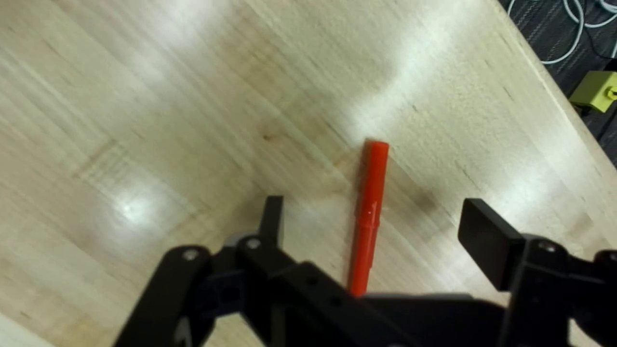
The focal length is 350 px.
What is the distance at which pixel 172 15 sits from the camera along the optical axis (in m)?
0.140

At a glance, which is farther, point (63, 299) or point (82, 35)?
point (63, 299)

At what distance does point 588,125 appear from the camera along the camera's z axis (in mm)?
1242

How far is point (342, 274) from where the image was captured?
180 mm

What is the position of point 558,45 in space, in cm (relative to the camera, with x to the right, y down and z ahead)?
(81.6, -42.5, 116.2)

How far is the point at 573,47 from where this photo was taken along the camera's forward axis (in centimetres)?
116.7

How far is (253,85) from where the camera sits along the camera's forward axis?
0.150 meters

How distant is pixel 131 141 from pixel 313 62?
0.279ft

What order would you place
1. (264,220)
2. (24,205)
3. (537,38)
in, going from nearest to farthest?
(264,220), (24,205), (537,38)

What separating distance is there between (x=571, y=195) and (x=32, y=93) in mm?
250

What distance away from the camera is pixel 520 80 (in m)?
0.158

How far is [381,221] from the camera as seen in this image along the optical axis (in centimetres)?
17.3

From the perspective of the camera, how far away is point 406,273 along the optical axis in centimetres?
18.3

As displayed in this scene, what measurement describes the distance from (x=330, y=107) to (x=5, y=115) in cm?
13.4

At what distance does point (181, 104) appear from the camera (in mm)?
150

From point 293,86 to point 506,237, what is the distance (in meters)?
0.101

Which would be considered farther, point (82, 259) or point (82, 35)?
point (82, 259)

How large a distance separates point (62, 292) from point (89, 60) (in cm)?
11.0

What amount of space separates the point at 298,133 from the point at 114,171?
82mm

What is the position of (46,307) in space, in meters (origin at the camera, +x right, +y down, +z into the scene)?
(-0.127, 0.064, 0.171)

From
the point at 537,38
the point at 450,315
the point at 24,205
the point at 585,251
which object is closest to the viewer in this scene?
the point at 450,315

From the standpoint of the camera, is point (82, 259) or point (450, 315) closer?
point (450, 315)

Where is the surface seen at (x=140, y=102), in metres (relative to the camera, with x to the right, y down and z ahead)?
(-0.071, -0.030, 0.148)
